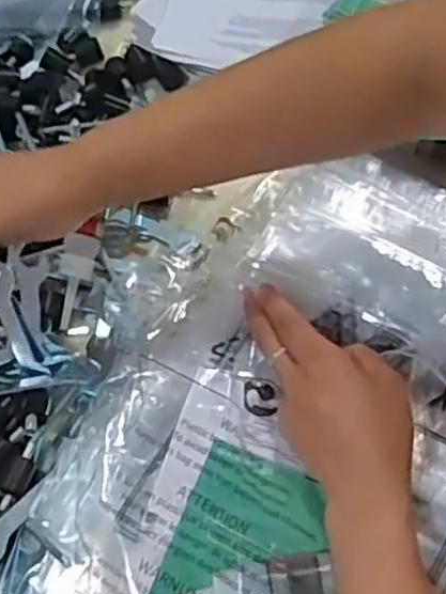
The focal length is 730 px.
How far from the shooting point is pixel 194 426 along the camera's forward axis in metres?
0.436

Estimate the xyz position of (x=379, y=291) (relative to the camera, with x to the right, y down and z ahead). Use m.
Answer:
(0.108, -0.004, 0.504)

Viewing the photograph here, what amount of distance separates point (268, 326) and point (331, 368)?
2.56 inches

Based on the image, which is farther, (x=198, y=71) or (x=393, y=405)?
(x=198, y=71)

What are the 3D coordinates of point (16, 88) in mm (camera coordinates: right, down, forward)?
(-172, -173, 638)

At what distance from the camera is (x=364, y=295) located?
19.93 inches

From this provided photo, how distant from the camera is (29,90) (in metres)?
0.631

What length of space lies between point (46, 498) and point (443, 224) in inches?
12.81

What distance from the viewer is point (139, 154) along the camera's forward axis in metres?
0.406

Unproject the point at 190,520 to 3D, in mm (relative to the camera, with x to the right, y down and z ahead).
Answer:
(-19, 129, 415)

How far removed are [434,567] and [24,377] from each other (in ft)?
0.973

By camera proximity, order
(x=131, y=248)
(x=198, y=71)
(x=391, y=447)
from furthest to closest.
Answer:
(x=198, y=71), (x=131, y=248), (x=391, y=447)

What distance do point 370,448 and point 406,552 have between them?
6.0 cm

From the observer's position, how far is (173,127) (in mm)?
404

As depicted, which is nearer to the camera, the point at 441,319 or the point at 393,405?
the point at 393,405

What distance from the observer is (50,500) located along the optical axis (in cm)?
45.6

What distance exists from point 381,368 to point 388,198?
0.493 feet

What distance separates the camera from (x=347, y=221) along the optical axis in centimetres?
52.2

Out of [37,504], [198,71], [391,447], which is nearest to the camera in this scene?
[391,447]

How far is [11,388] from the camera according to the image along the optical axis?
49.3 cm

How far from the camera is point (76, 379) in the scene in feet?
1.684

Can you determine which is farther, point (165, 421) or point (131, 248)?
point (131, 248)

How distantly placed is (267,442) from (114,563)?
121 mm
